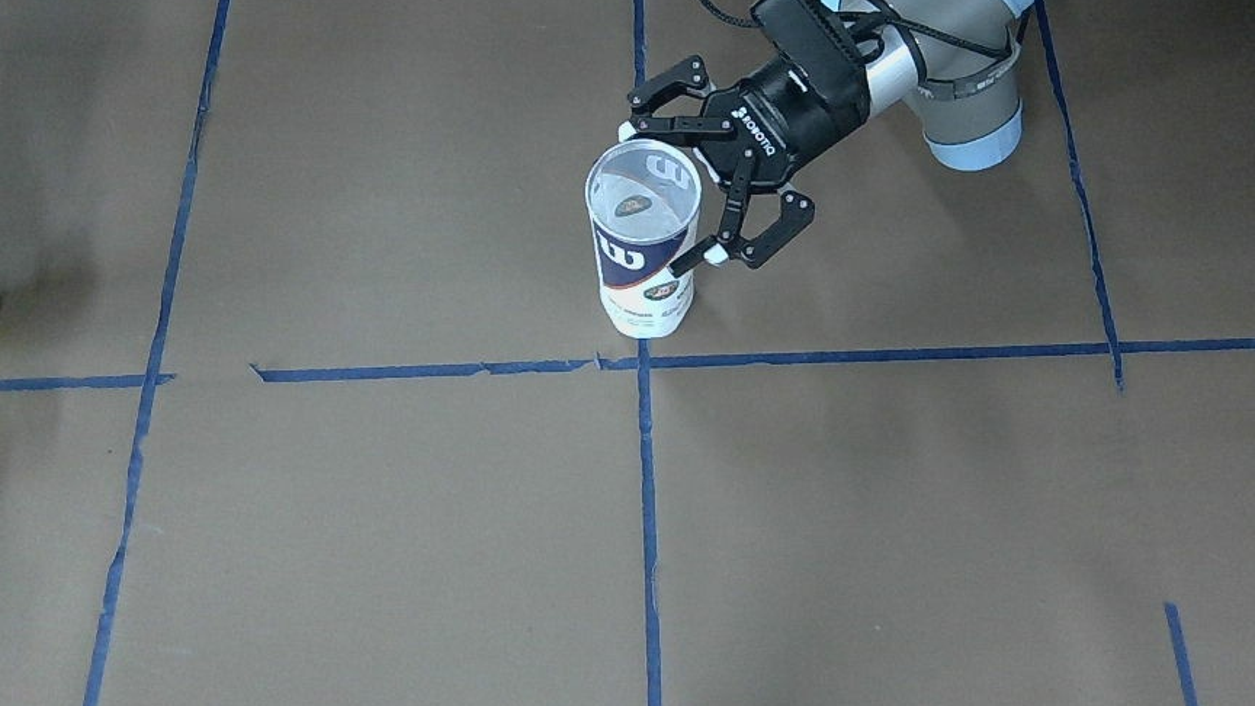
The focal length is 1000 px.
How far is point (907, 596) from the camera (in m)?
0.77
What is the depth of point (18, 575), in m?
0.75
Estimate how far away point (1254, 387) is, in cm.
84.9
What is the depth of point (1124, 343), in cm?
86.4
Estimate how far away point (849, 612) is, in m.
0.76
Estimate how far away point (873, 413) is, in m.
0.83
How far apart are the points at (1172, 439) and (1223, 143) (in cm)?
30.3
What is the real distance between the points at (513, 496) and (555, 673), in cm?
13.4
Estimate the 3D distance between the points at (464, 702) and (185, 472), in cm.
28.3
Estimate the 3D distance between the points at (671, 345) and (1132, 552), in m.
0.40
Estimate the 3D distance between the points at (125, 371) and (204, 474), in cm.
11.5
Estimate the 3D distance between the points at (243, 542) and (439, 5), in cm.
51.2
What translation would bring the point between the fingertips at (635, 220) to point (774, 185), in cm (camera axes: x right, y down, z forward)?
9.5, -2.3, -1.1
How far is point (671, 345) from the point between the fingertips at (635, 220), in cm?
18.4
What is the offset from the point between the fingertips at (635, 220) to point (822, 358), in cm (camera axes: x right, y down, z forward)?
14.6, 11.2, 15.6
